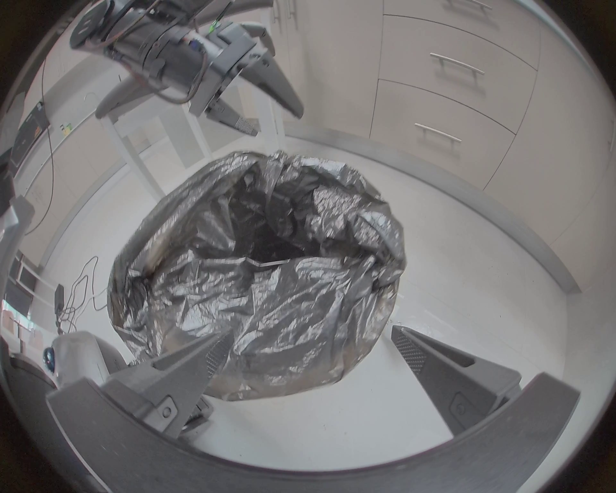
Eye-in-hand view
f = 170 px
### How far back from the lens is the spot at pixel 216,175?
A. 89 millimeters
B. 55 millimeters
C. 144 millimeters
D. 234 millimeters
C.

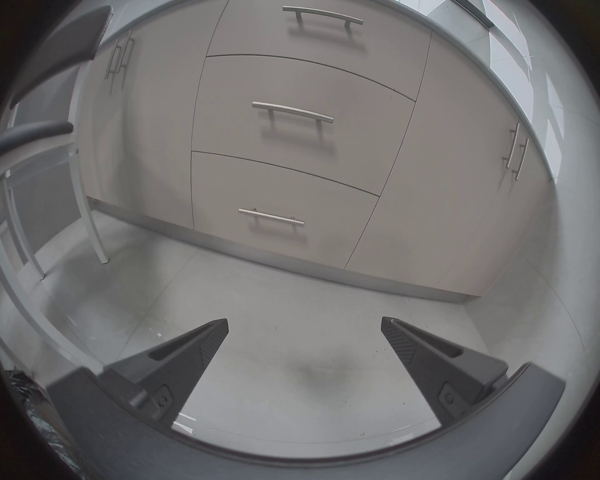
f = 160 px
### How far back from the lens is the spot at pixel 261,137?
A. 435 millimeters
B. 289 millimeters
B.

